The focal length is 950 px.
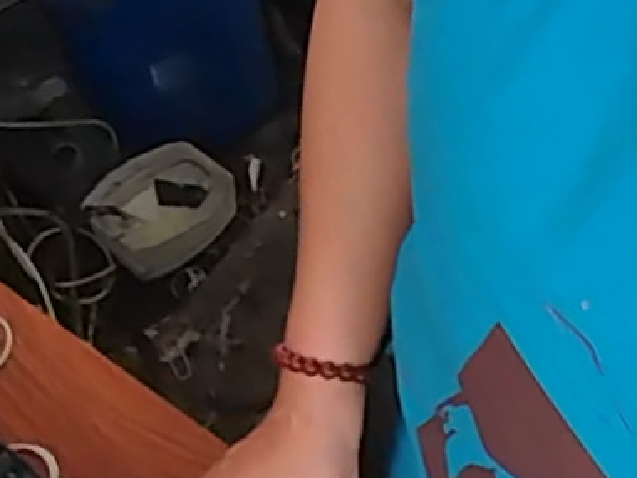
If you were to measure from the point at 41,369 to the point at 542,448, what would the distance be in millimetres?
428

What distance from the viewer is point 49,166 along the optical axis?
4.762ft

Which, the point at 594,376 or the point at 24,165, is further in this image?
the point at 24,165

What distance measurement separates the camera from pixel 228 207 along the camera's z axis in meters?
1.404

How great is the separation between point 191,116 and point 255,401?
1.430 feet

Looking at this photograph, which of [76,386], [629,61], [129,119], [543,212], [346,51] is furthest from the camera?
[129,119]

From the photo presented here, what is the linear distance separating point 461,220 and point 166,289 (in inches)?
46.56

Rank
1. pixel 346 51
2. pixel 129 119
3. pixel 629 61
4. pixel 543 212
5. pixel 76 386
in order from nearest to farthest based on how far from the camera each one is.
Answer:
pixel 629 61, pixel 543 212, pixel 346 51, pixel 76 386, pixel 129 119

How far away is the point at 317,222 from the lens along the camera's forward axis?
43.2 centimetres

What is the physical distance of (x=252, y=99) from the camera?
1499 mm

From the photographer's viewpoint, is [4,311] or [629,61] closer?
[629,61]

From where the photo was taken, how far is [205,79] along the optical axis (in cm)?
140.6

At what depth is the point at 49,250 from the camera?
1304 millimetres

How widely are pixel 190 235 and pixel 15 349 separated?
76.4 centimetres

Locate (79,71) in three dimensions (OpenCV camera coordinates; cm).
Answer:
(-31.4, -22.1, 125.9)

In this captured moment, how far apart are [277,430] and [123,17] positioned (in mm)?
891

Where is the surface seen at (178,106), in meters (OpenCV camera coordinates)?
(-0.207, -0.196, 1.410)

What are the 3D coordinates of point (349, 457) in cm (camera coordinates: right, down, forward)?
(1.5, 10.1, 44.4)

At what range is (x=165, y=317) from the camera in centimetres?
140.7

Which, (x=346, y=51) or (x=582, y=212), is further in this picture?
(x=346, y=51)

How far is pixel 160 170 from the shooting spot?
143.7cm

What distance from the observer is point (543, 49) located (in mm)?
225

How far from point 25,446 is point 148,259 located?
796 mm
